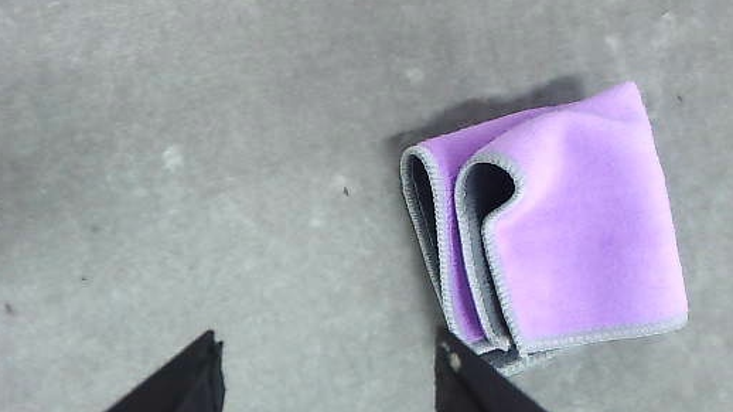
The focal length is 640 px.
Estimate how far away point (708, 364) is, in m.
0.366
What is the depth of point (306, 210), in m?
0.296
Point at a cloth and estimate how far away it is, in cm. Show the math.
Position in the image: (539, 206)
Opposite edges: (514, 113), (577, 343)
Apparent size = √((577 - 514)² + (343 - 113)²) = 238 px
Physical size ≈ 11.8 cm
Depth = focal length · physical size / apparent size = 640 · 11.8 / 238 = 31.7 cm
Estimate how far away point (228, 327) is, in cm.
27.8
